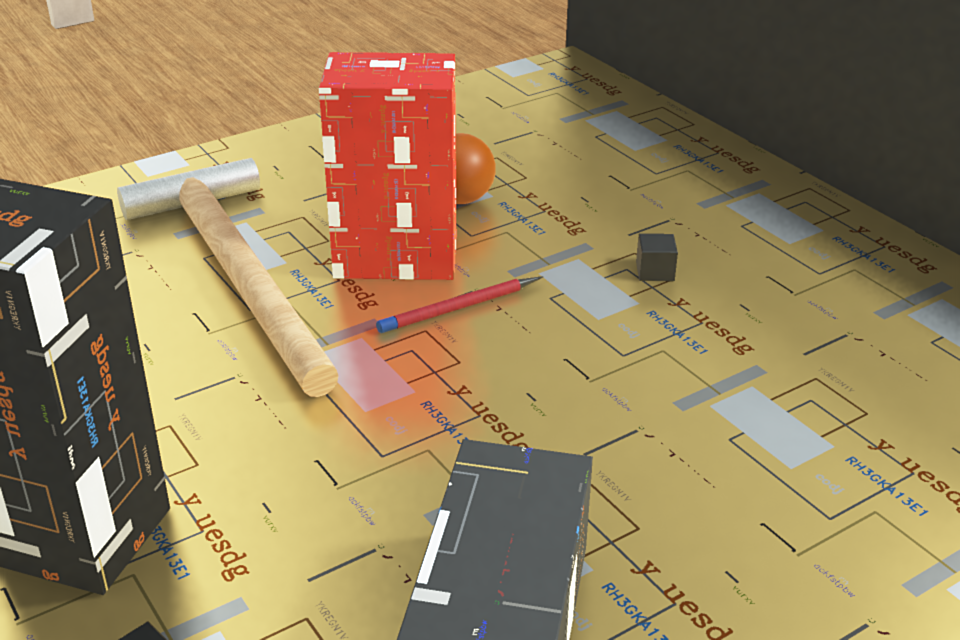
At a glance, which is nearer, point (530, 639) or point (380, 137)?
point (530, 639)

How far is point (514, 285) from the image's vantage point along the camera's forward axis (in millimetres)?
895

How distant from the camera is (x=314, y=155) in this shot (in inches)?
42.38

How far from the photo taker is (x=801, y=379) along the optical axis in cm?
81.7

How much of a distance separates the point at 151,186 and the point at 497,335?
319mm

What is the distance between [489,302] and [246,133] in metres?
0.35

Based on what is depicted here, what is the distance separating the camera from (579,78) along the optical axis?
1.21 meters

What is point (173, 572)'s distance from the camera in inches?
26.50

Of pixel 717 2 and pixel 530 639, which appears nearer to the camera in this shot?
pixel 530 639

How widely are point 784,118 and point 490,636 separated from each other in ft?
2.13

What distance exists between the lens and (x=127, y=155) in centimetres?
296.3

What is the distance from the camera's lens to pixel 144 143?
301.6 cm

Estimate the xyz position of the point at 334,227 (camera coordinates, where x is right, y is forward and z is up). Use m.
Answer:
(-0.105, 0.889, 0.067)

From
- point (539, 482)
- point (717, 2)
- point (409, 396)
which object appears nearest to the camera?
point (539, 482)

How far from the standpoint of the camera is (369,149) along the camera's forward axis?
853mm

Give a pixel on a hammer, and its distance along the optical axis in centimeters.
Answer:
(237, 259), 89.0 centimeters

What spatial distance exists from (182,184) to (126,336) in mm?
375

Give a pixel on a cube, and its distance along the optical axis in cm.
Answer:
(656, 257), 90.1 cm

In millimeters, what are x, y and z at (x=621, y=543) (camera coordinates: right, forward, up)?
(79, 693, -125)
